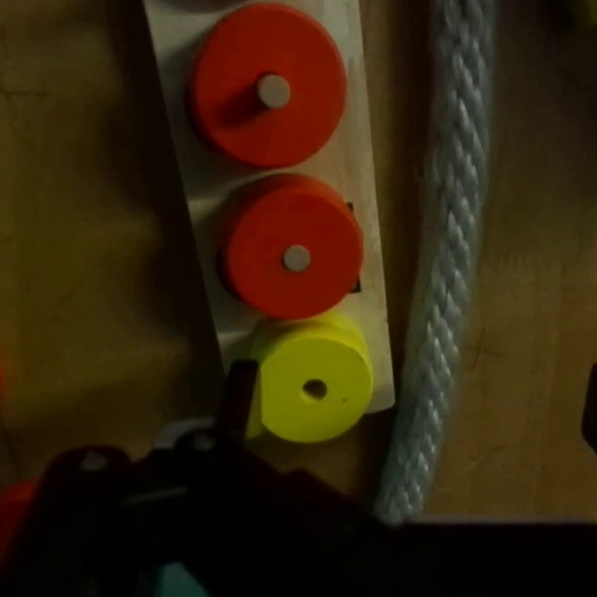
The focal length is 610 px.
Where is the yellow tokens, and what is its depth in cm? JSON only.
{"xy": [313, 356], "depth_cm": 17.2}
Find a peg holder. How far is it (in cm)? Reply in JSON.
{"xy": [208, 198], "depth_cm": 16.9}
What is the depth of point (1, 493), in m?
0.209
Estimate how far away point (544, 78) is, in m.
0.182
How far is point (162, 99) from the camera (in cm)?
16.9
